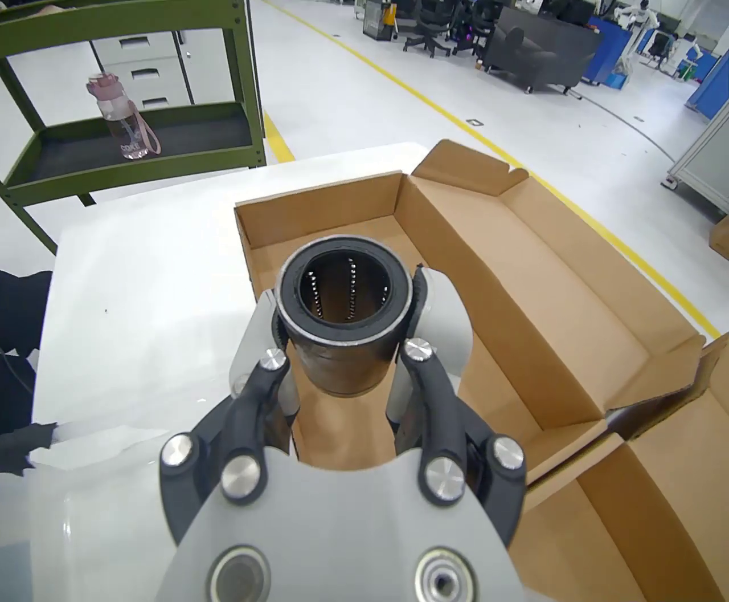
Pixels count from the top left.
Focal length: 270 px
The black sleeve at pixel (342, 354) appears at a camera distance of 9.9 centimetres.
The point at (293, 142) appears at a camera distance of 167.2 centimetres.
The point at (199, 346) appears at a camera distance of 27.3 centimetres.
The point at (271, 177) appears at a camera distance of 42.9 centimetres.
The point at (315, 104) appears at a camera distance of 201.6 centimetres.
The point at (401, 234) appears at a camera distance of 36.8 centimetres.
